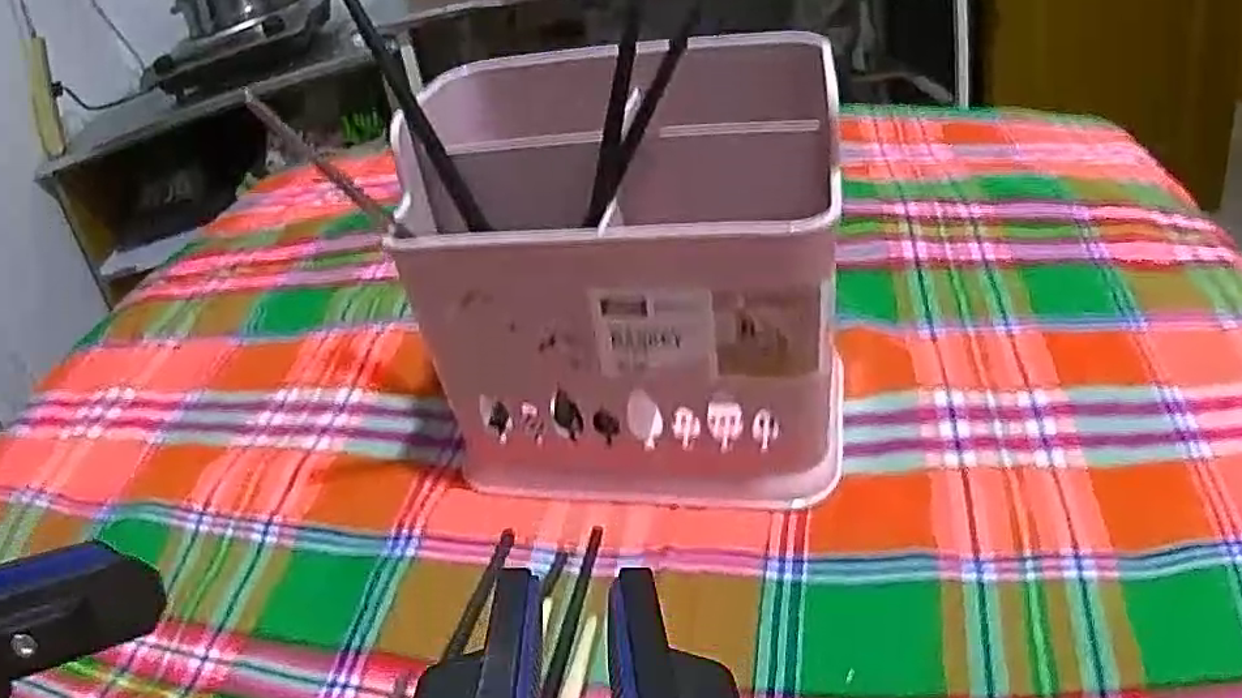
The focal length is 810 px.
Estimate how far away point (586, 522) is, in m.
0.291
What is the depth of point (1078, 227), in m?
0.364
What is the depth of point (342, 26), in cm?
138.8
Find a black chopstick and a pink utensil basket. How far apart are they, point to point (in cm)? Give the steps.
Black chopstick: at (439, 167), depth ≈ 27.6 cm
Pink utensil basket: at (649, 356), depth ≈ 25.7 cm
Difference in the image plane ≈ 9.9 cm
Depth difference = 27.6 − 25.7 = 1.9 cm
Total distance = √(difference in the image plane² + depth difference²) = √(9.9² + 1.9²) = 10.1 cm
